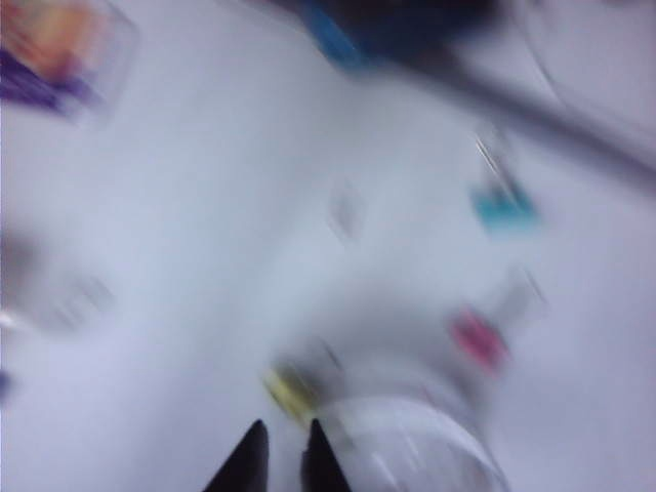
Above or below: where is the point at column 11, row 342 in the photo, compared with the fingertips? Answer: Above
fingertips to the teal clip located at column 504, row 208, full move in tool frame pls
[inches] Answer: 3.6 inches to the right; 1.1 inches down; 6.0 inches forward
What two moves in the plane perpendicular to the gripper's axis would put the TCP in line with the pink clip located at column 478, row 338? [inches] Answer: 3.0 inches to the right; 3.0 inches down
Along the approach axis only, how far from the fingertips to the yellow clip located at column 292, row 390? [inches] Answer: 3.8 inches
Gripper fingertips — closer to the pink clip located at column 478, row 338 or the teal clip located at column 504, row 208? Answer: The pink clip
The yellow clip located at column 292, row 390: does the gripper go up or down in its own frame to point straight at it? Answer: Down
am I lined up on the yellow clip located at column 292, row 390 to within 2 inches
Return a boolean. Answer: False
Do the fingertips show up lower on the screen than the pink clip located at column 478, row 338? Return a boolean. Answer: True
